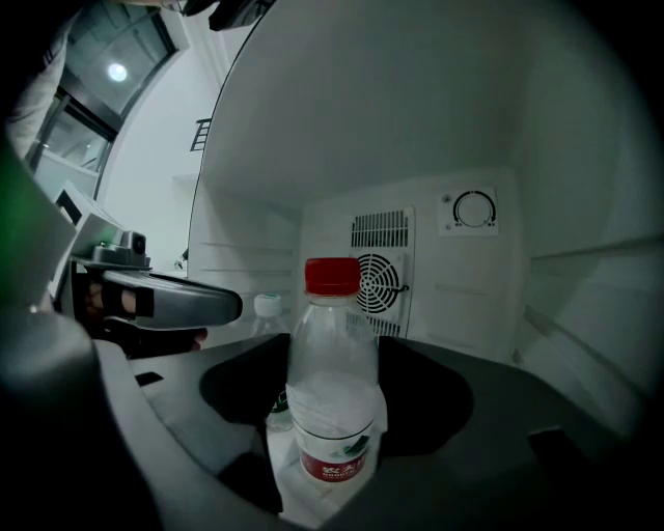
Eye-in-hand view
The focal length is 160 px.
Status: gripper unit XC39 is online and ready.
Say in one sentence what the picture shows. A wide-angle view shows a gripper at a red-capped plastic bottle inside a white compartment that looks like a refrigerator.
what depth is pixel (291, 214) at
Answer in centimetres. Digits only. 29.9
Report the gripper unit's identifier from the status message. XC39
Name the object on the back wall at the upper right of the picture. It is a round control dial on a white panel.
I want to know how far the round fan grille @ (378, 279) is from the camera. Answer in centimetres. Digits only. 19.2
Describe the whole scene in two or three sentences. A gripper with dark pads is around a clear plastic bottle with a red cap, inside a white, fridge-like compartment. A vented panel and a round control are on the back wall, and a second bottle with a pale cap stands behind the first. To the left, outside the compartment, are another gripper-like device, a white wall and some windows.
